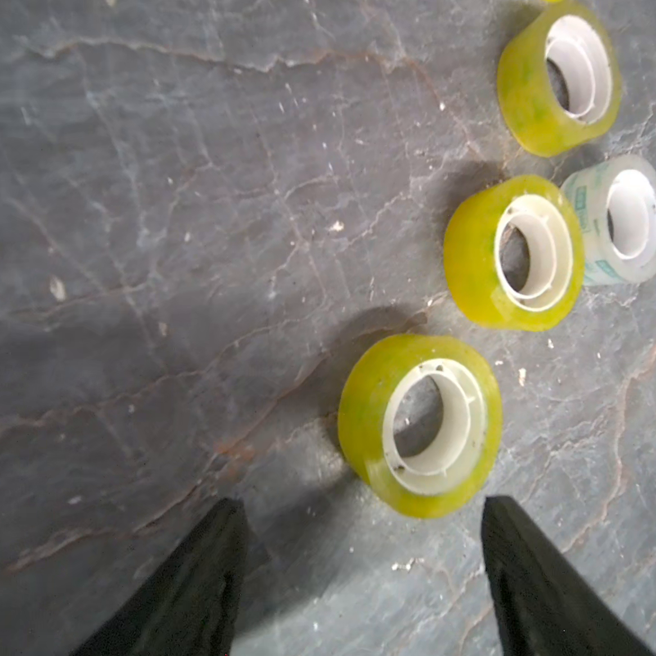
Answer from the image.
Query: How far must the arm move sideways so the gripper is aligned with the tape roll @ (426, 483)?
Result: 2.0 centimeters to the right or so.
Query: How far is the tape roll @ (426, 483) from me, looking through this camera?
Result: Somewhere near 10.8 centimeters.
